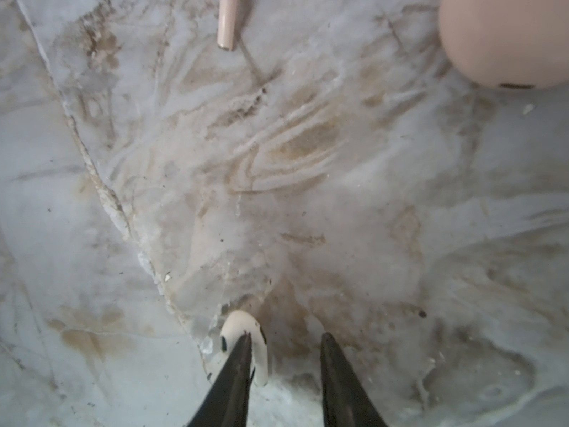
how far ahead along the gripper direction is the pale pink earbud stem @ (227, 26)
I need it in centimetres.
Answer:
approx. 5.4 centimetres
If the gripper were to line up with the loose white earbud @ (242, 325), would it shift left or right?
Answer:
left
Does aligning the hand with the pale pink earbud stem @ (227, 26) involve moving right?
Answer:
no
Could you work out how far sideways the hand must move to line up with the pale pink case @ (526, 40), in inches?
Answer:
2.5 inches to the right
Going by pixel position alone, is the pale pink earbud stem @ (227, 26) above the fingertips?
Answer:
yes
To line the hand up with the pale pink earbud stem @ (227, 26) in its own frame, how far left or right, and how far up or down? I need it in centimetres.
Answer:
2.2 centimetres to the left, then 10.6 centimetres up
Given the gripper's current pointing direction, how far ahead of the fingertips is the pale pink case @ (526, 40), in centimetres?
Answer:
approx. 1.3 centimetres
